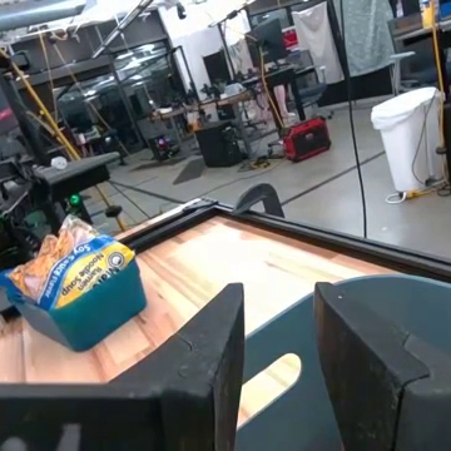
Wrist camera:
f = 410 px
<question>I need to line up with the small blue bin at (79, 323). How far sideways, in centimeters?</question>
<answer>From here, 20.8 centimeters to the left.</answer>
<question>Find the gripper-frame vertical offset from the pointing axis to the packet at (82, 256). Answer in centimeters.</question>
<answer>Shift 15.0 centimeters down.</answer>
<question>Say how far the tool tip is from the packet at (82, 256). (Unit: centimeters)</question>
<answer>It's 43.9 centimeters.</answer>
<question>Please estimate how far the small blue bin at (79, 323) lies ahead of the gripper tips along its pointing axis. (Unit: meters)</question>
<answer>Around 0.311 meters forward.</answer>
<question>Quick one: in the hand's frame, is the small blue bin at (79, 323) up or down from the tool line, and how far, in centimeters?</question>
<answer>The gripper should go 21.8 centimeters down.</answer>
